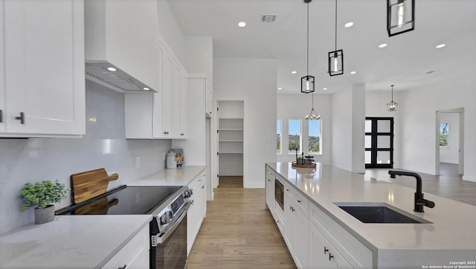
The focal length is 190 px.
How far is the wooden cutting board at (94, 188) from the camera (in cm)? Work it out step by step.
Edges: (70, 187), (118, 177)
Real span ≈ 37.6 cm
Span in the image = √((118 - 70)² + (187 - 177)²) = 49 px
Depth = focal length × real span / span in the image = 190 × 37.6 / 49 = 145.8 cm
